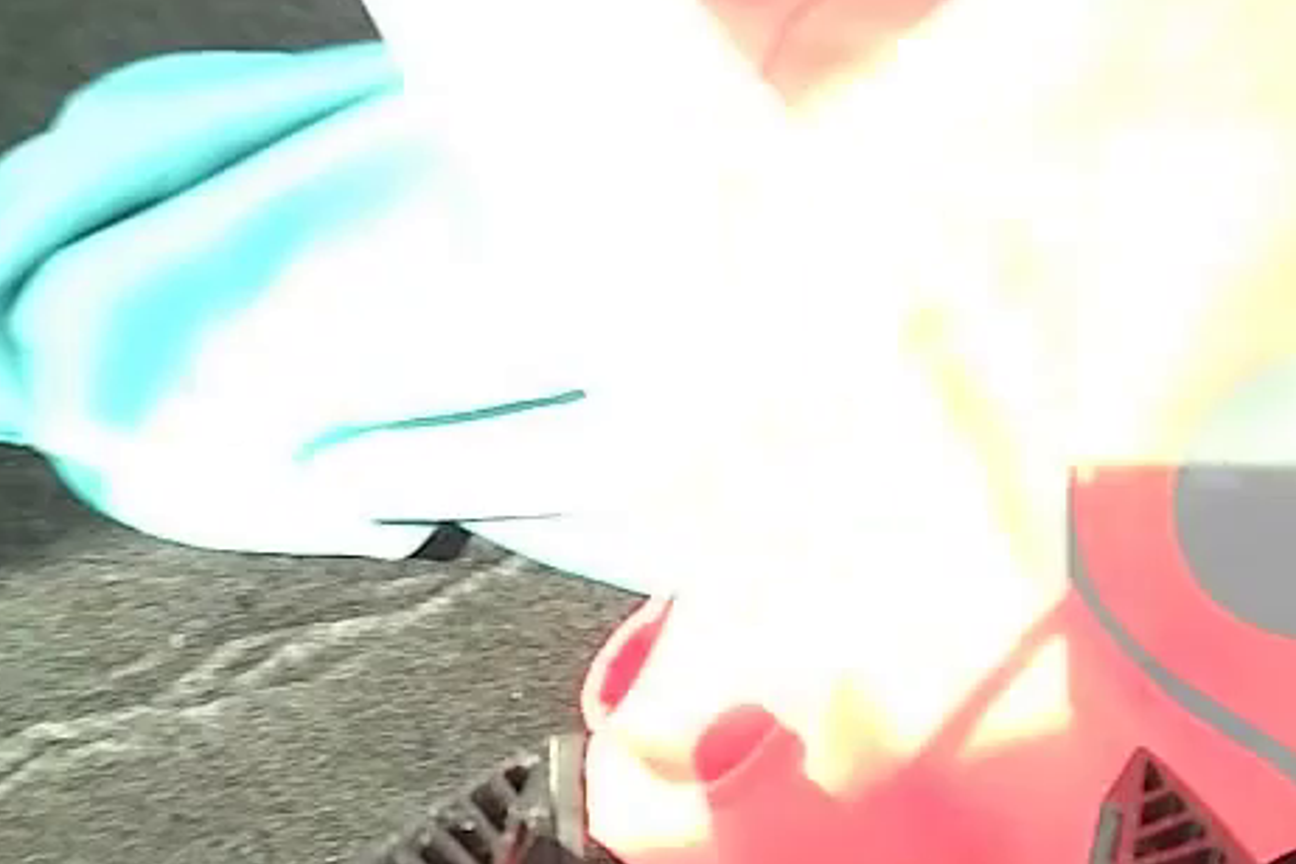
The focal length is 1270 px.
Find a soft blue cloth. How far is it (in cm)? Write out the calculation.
Position in the image: (228, 293)
Edges: (229, 549), (276, 54)
Size in pixels = √((276 − 229)² + (549 − 54)²) = 497 px
True size ≈ 7.7 cm
Distance from the camera = focal length × true size ÷ size in pixels = 1270 × 7.7 ÷ 497 = 19.7 cm
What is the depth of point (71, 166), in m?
0.195
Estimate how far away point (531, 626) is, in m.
0.218
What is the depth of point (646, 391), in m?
0.196
